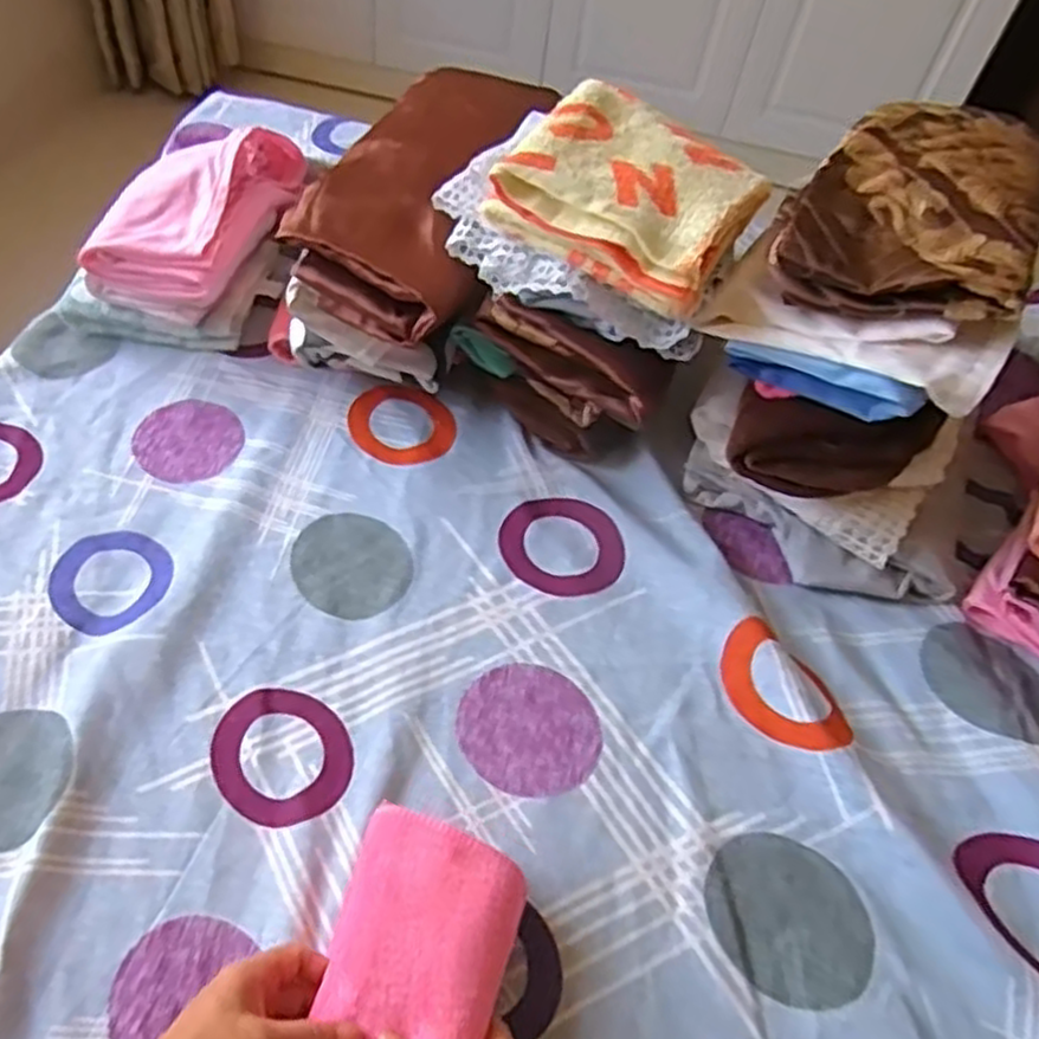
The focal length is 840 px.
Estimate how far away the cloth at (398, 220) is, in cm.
67.5
